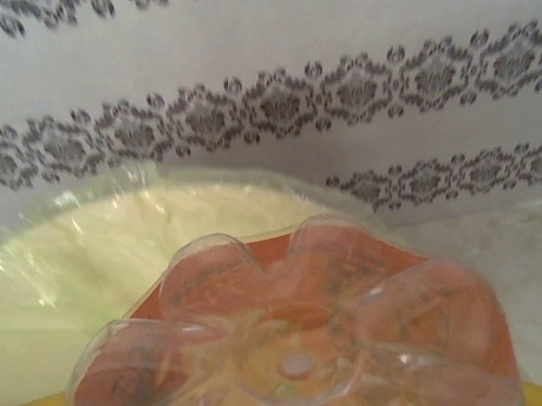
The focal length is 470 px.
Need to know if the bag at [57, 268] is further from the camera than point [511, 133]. nope
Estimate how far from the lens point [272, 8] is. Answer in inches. It's about 11.6in away.
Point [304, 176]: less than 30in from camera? yep
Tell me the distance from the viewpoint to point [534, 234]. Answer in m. I'd estimate 0.469m.
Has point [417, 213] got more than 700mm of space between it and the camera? nope
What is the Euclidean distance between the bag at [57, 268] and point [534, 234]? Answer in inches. Somewhere around 17.7in.
